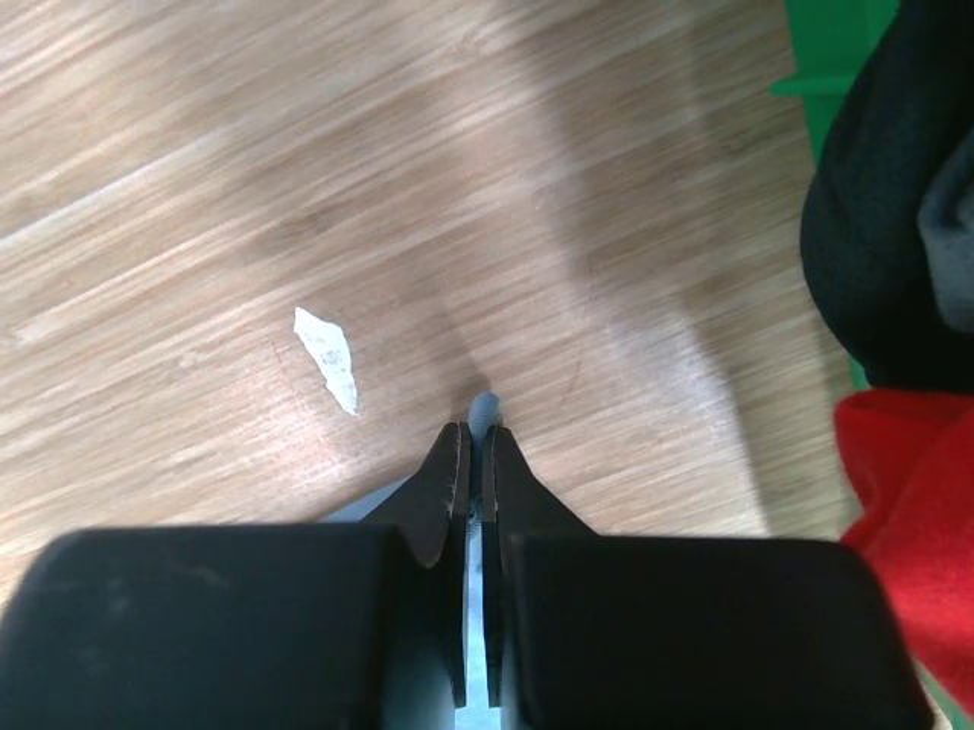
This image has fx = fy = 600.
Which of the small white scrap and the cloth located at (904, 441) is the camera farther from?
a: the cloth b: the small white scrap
b: the small white scrap

